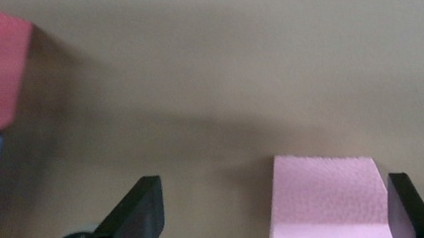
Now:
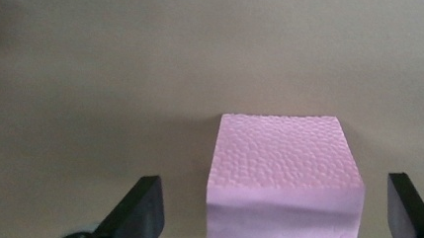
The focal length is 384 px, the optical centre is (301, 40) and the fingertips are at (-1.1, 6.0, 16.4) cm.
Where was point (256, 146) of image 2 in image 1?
[306, 185]
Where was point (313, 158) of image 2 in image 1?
[356, 197]
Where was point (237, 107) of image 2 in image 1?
[285, 149]
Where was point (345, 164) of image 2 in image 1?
[383, 201]
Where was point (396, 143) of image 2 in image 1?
[422, 175]
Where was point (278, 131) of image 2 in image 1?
[323, 172]
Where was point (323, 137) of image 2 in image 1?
[362, 177]
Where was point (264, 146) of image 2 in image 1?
[312, 185]
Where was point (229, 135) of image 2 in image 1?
[283, 177]
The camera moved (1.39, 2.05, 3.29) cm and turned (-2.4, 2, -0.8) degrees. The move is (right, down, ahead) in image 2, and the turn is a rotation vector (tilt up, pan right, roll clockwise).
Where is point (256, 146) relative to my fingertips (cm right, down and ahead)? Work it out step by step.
Same point in image 1: (306, 185)
Lens distortion: small
Corrected for the turn = (306, 185) rotated by (2.4, -2, 0.8) degrees = (291, 167)
Parallax in x = 291 - 256 = 35 px
Pixels from centre = 291 - 301 = -10 px
Depth = (focal length * move right - pixels from centre * move ahead) / parallax = (384 * 1.39 - (-10) * 3.29) / 35 = (533.76 - (-32.9)) / 35 = 566.66 / 35 = 16.2 cm
Right of the camera = (x - centre x) * depth / focal length = (256 - 301) * 16.2 / 384 = -1.9 cm
Down from the camera = (y - centre y) * depth / focal length = (146 - 40) * 16.2 / 384 = 4.5 cm
Offset = (right, down, depth) - fingertips = (-1.9, 4.5, 16.2) - (-1.1, 6.0, 16.4) = (-0.8, -1.5, -0.2) cm
Would closing now pinch that exact spot? maybe
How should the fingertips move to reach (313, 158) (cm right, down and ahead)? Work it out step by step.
Same point in image 1: (356, 197)
Lens distortion: small
Corrected for the turn = (356, 197) rotated by (2.4, -2, 0.8) degrees = (340, 179)
Parallax in x = 340 - 313 = 27 px
Pixels from centre = 340 - 301 = 39 px
Depth = (focal length * move right - pixels from centre * move ahead) / parallax = (384 * 1.39 - 39 * 3.29) / 27 = (533.76 - 128.31) / 27 = 405.45 / 27 = 15.0 cm
Right of the camera = (x - centre x) * depth / focal length = (313 - 301) * 15.0 / 384 = 0.5 cm
Down from the camera = (y - centre y) * depth / focal length = (158 - 40) * 15.0 / 384 = 4.6 cm
Offset = (right, down, depth) - fingertips = (0.5, 4.6, 15.0) - (-1.1, 6.0, 16.4) = (1.6, -1.4, -1.4) cm
Would closing now pinch that exact spot? maybe
